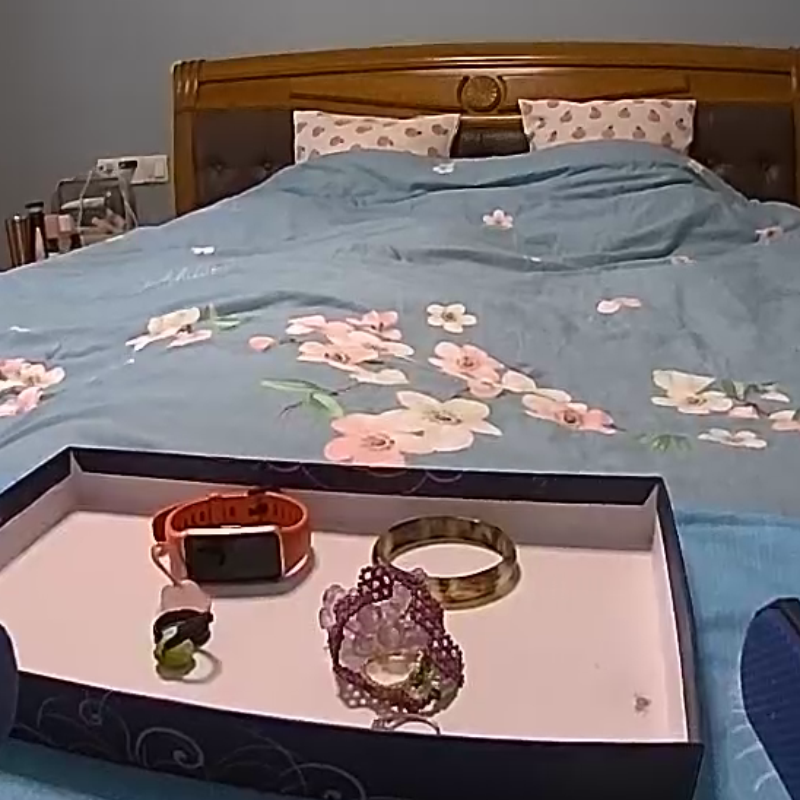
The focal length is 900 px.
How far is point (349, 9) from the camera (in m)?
2.376
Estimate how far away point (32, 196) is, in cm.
281.8
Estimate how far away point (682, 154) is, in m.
1.988
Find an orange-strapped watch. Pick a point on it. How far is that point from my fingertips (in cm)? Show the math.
Where the fingertips would meet: at (381, 618), depth: about 12.9 cm
Orange-strapped watch: at (227, 535), depth: about 36.6 cm
Ahead = object depth - fingertip depth = 36.6 - 12.9 = 23.7 cm
Right of the fingertips: about -6.2 cm
Down from the fingertips: about 3.2 cm
Straight-line distance = sqrt(ahead^2 + right^2 + down^2) = sqrt(23.7^2 + (-6.2)^2 + 3.2^2) = 24.7 cm
